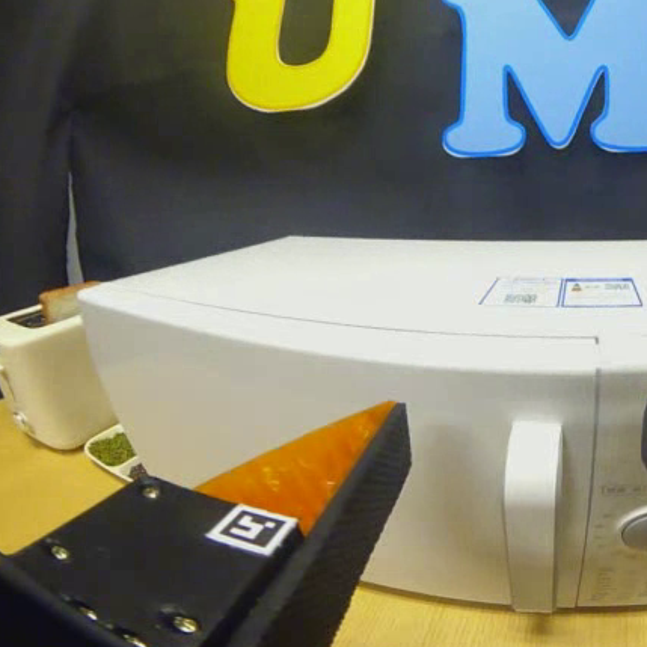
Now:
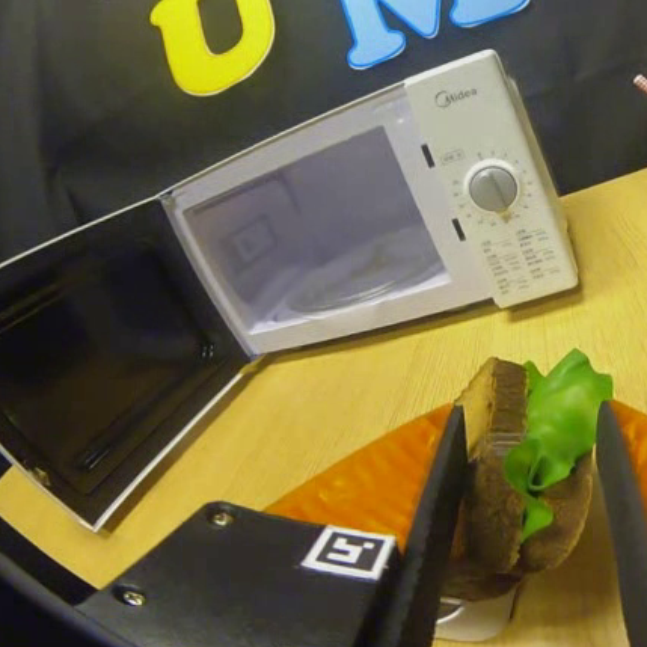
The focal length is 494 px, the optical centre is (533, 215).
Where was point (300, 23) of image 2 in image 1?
[401, 65]
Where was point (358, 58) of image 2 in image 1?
[457, 140]
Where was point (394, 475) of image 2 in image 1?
on the gripper
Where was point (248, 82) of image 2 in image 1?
[310, 114]
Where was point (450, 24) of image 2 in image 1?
[587, 139]
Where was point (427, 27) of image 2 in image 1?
[558, 133]
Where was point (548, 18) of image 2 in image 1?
out of view
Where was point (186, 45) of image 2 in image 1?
[255, 38]
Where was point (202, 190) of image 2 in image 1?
[146, 320]
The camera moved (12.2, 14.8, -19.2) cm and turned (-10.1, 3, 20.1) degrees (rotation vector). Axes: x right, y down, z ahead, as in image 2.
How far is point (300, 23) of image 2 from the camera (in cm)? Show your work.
Same point in image 1: (401, 65)
Lens distortion: too large to triangulate
Depth: about 80.1 cm
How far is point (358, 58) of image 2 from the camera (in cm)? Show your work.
Same point in image 1: (457, 140)
Lens distortion: too large to triangulate
Depth: about 82.3 cm
